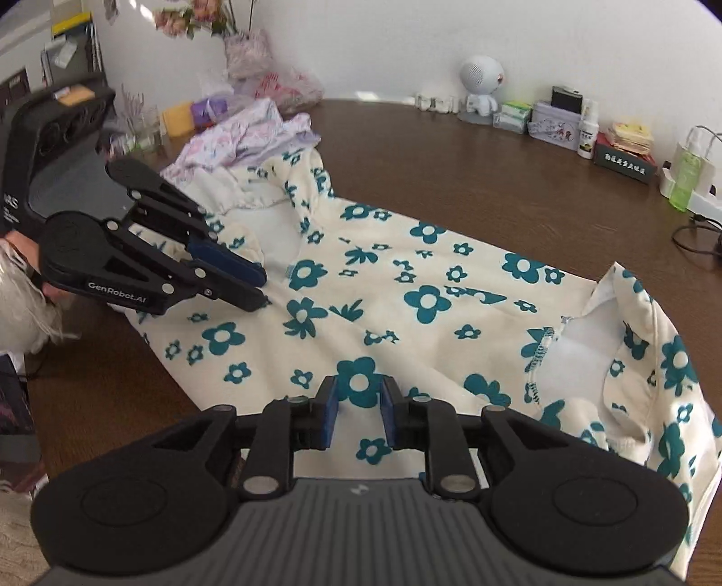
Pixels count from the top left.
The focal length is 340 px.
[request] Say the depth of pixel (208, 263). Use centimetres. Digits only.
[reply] 19
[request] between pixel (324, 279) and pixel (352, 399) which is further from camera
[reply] pixel (324, 279)
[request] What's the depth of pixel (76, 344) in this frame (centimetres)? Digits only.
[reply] 22
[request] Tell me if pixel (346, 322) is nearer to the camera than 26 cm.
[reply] yep
